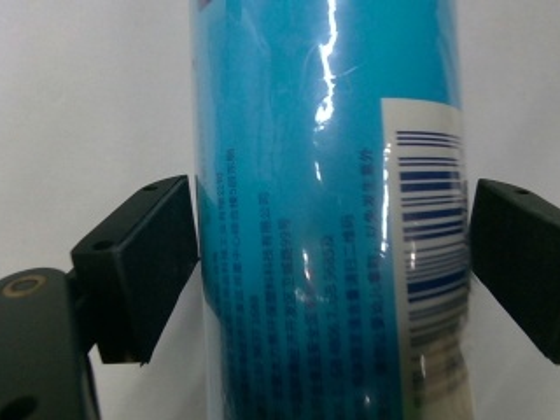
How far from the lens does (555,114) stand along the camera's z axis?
4.63 inches

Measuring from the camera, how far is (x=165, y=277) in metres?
0.084

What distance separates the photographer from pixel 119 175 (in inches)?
4.86

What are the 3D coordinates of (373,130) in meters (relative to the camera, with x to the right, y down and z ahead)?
(0.016, -0.014, 0.066)

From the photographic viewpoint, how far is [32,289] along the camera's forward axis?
6.7 centimetres

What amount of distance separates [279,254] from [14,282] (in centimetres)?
4.6

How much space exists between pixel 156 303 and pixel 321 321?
36 millimetres

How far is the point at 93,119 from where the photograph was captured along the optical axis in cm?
12.4

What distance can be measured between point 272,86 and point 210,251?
0.032m

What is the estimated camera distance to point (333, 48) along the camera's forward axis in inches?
2.42

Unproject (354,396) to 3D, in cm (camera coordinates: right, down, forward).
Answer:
(1.3, 3.2, 6.4)

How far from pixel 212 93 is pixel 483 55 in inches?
3.76

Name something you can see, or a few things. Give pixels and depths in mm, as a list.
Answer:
- can [303,132]: 67 mm

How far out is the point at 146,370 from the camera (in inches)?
4.86

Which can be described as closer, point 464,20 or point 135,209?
point 135,209

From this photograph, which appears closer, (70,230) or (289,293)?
(289,293)

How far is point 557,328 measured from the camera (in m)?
0.067
